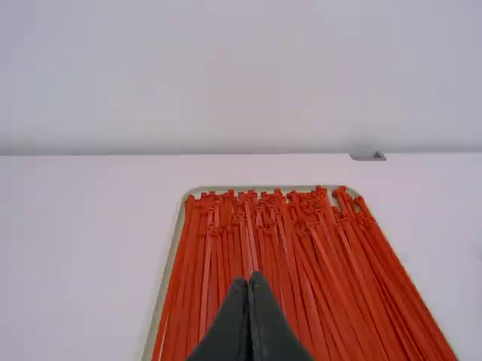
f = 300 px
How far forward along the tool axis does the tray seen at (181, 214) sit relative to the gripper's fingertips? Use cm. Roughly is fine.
27 cm
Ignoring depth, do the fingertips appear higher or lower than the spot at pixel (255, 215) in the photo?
lower
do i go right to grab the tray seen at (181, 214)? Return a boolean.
false
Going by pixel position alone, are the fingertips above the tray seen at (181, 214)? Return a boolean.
false
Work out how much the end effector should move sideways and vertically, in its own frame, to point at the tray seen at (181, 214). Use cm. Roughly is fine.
9 cm to the left / 14 cm down
